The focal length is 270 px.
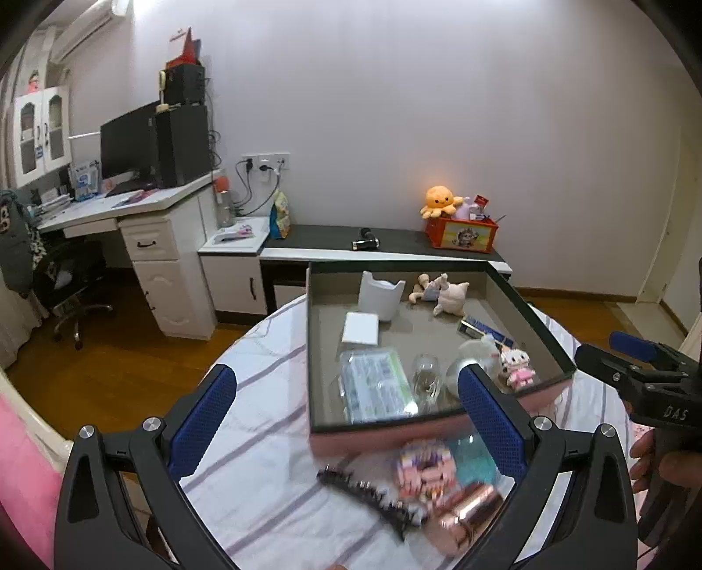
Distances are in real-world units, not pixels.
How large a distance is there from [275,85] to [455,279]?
4.074 ft

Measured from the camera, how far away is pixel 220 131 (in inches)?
43.99

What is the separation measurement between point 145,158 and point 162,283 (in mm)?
708

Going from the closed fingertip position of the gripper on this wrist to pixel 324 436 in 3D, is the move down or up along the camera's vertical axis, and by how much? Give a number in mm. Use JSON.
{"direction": "down", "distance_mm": 74}

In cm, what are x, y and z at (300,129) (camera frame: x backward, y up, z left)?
(-113.3, 76.7, 21.1)

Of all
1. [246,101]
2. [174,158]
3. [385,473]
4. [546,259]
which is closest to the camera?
[385,473]

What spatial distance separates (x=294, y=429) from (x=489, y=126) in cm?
150.4

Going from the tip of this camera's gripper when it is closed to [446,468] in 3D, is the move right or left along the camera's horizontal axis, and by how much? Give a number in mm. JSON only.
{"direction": "right", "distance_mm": 83}

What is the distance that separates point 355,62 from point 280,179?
2.322 ft

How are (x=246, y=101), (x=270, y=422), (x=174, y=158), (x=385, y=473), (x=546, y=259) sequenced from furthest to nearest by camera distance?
(x=546, y=259)
(x=246, y=101)
(x=174, y=158)
(x=270, y=422)
(x=385, y=473)

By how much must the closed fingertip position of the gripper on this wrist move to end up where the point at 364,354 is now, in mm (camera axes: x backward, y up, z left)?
(-126, -30, -20)

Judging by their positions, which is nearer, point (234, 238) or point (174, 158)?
point (174, 158)

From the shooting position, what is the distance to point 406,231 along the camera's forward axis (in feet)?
4.570

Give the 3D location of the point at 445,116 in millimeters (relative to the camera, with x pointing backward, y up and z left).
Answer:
(-1067, 843, -497)

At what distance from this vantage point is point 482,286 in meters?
0.393

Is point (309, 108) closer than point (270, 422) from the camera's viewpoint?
No

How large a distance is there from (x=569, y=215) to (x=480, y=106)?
94.1cm

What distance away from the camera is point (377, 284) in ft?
1.084

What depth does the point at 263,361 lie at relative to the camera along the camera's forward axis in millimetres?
285

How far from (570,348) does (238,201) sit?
1.474 m

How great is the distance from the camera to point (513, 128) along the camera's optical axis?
41.21 inches

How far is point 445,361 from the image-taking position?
0.290 m

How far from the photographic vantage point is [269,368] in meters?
0.277

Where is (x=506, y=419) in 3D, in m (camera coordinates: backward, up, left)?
(-0.068, -0.042, -0.052)

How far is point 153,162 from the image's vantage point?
2.886 feet

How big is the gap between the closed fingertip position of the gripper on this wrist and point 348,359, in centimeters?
12.8
